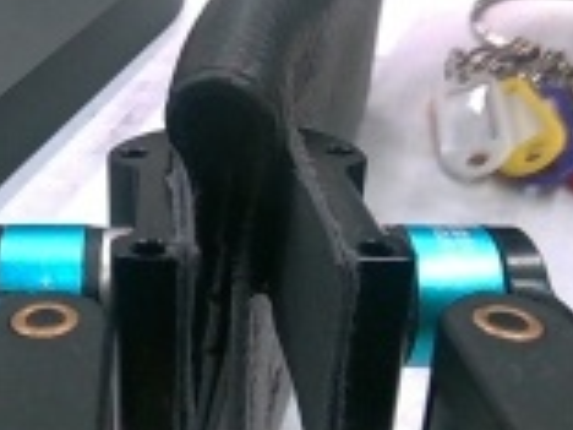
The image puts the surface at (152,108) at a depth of 0.276m.
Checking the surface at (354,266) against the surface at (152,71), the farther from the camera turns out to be the surface at (152,71).
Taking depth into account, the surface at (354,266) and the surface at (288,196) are 0.017m apart.
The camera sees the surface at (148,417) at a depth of 0.086m.
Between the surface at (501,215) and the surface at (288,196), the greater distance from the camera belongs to the surface at (501,215).
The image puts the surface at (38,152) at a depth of 0.248m.
